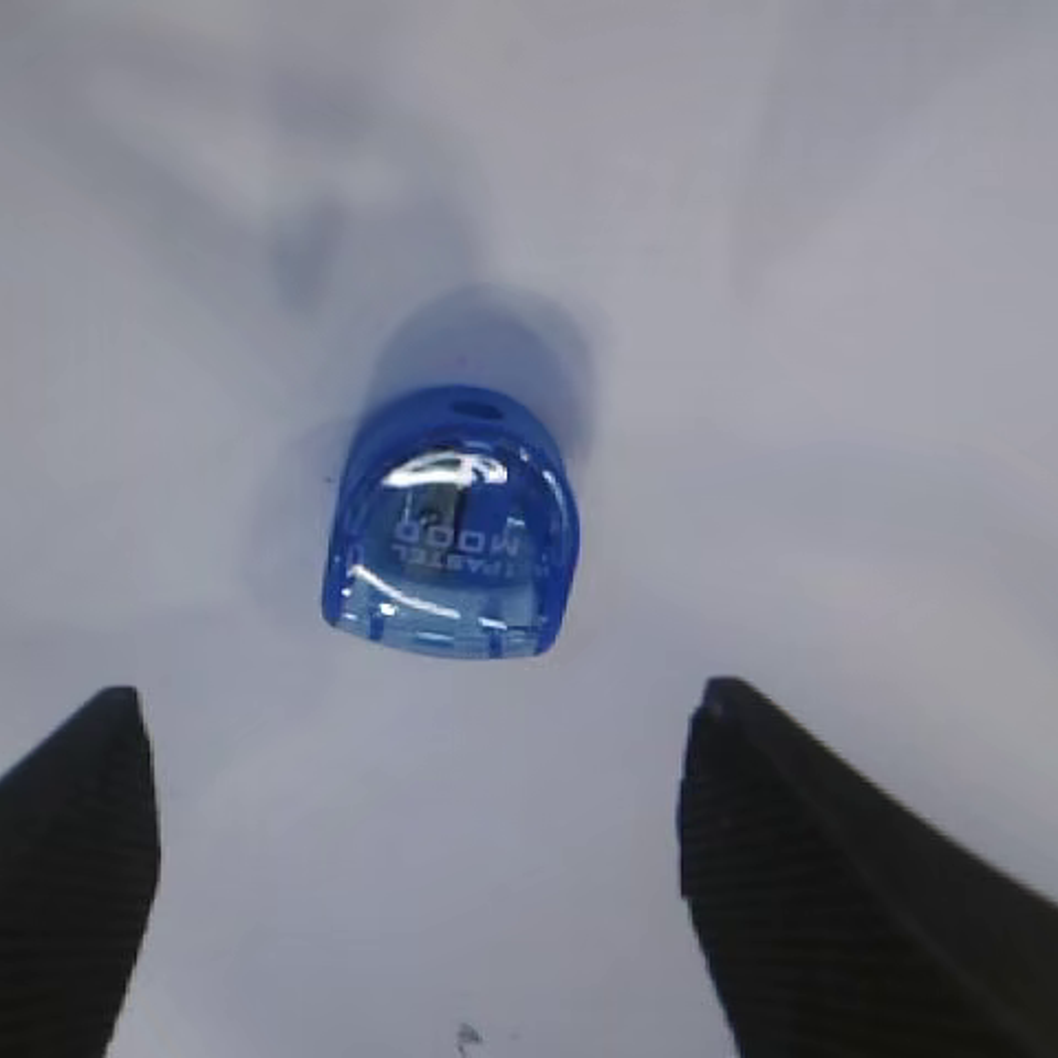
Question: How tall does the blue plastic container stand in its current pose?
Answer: I'd say 0.7 in.

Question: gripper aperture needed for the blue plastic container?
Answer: 1.4 in, roughly.

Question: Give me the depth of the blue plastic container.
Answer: Close to 6.1 in.

